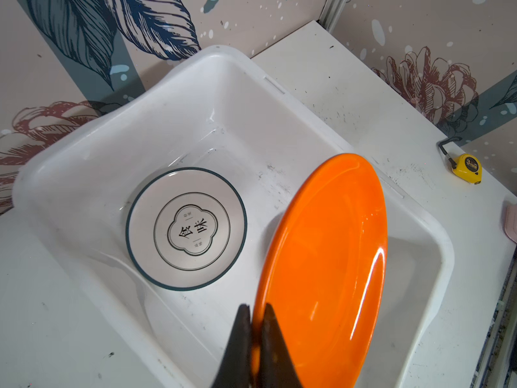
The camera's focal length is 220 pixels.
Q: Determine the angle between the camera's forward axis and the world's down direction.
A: 23 deg
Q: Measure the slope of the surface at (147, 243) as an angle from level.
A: 18 deg
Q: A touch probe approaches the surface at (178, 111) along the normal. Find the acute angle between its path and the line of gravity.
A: 88 deg
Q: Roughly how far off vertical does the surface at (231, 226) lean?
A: 78 deg
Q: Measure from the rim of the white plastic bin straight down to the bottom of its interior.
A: 14.4 cm
